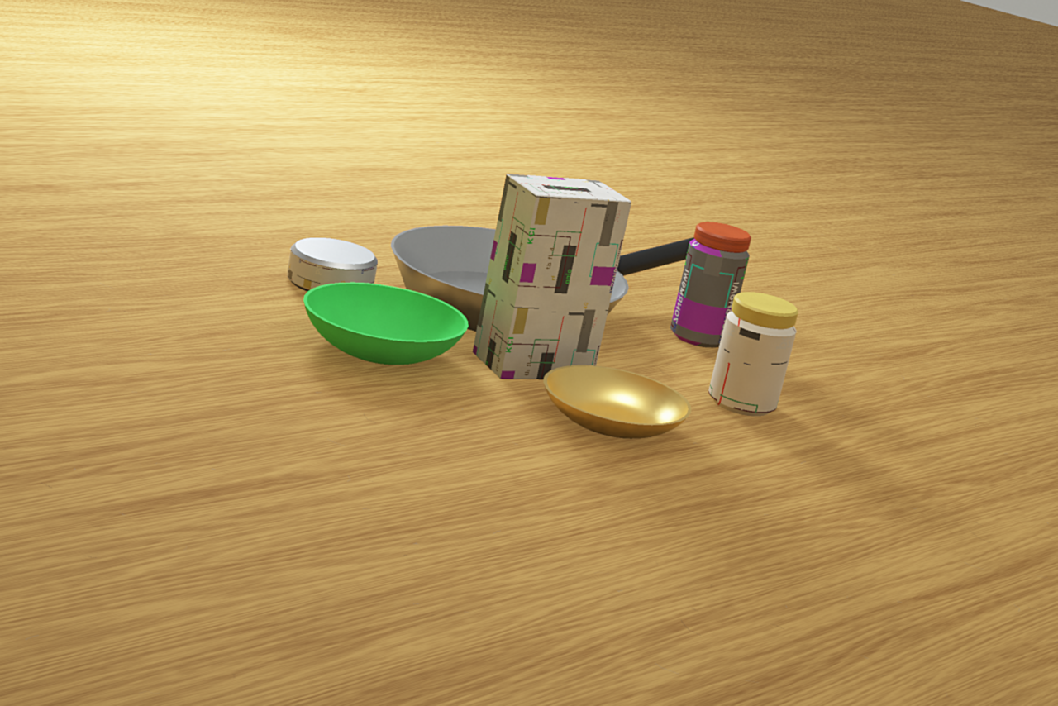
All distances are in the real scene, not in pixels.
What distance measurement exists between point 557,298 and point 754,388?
195mm

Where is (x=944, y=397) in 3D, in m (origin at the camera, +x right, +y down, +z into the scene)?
(0.415, 0.044, 1.654)

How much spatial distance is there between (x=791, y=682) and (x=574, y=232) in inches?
20.25

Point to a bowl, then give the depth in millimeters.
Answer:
(616,401), 1446 millimeters

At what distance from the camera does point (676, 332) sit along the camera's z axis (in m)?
1.661

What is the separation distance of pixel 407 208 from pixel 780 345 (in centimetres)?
61.6

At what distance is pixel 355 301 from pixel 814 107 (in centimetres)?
188.7

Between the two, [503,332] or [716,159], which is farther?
[716,159]

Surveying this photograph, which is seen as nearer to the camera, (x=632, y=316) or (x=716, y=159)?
(x=632, y=316)

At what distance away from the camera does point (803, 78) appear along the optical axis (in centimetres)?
354.2

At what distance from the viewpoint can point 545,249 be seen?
1.429 meters

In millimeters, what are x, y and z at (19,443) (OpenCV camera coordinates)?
(-356, 63, 1158)

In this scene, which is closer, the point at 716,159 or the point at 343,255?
the point at 343,255

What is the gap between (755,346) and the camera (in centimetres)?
146.7

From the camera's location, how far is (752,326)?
1.466 metres

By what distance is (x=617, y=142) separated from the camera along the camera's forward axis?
2.529 meters

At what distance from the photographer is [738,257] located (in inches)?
64.05

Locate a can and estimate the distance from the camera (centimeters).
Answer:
[330, 263], 157.1 centimeters

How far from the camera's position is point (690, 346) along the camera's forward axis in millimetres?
1651
